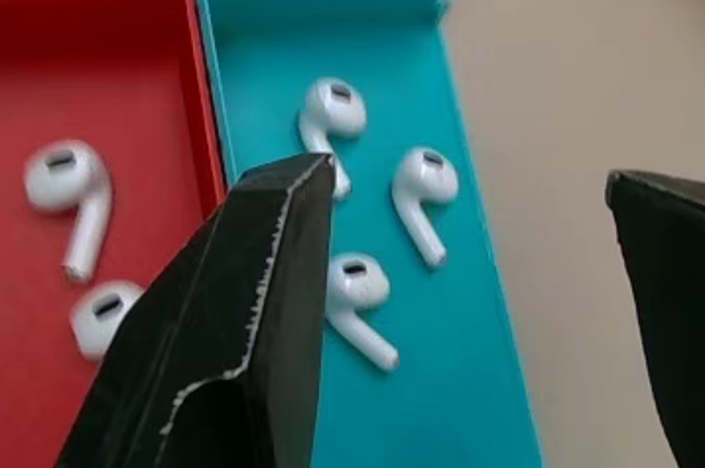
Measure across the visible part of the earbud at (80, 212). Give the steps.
Actual span ≈ 2.7 cm
Edges: (48, 146), (100, 252)
Apparent span = √((100 - 48)² + (252 - 146)²) = 118 px
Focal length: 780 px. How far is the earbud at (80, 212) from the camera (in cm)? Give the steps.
Distance from the camera = focal length × actual span / apparent span = 780 × 2.7 / 118 = 17.8 cm
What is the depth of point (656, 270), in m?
0.089
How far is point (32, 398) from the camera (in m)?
0.171
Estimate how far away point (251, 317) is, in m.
0.064
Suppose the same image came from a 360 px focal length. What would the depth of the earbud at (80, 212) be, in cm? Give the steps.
Distance from the camera = focal length × actual span / apparent span = 360 × 2.7 / 118 = 8.2 cm
